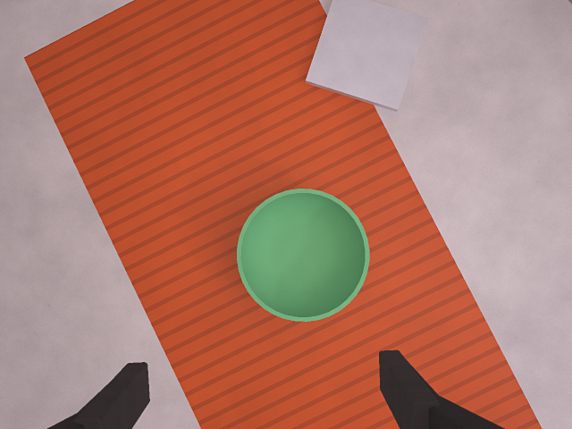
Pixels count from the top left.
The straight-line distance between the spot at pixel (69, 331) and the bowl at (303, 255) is 20.0 centimeters.
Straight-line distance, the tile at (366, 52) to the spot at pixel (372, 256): 16.1 centimeters.
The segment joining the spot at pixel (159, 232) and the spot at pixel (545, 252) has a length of 30.5 centimeters.
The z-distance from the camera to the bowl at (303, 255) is 28.2 centimeters.
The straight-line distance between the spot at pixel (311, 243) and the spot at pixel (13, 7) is 31.7 centimeters.
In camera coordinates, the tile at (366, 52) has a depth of 28.4 centimeters.
